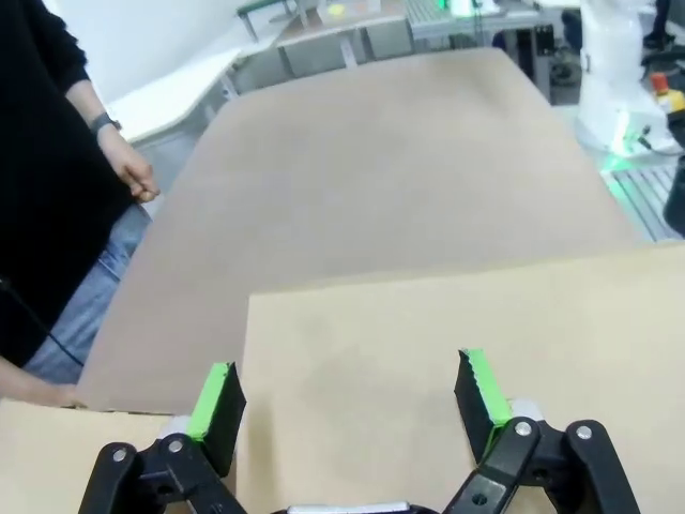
Could you estimate how far the surface at x=395, y=482 is from the camera, in m? No need to be exact. Digits only.
0.14
Using depth, how far is the surface at x=446, y=354 from the surface at x=395, y=482, in m? No need to be exact. Digits only.
0.06
I need to know which is nearer the camera, the surface at x=218, y=79 or the surface at x=446, y=354.
surface at x=446, y=354
As seen in the photo, which lies farther from the camera: the surface at x=174, y=51 or the surface at x=27, y=358?
surface at x=174, y=51
What is the distance between the surface at x=27, y=358 and the surface at x=174, y=51, measured point to point, in m? No need to be exact. Digits only.
2.66
How far does the surface at x=352, y=81 lie from the point of view of this shot, in m? No need to be exact. Digits only.
0.67
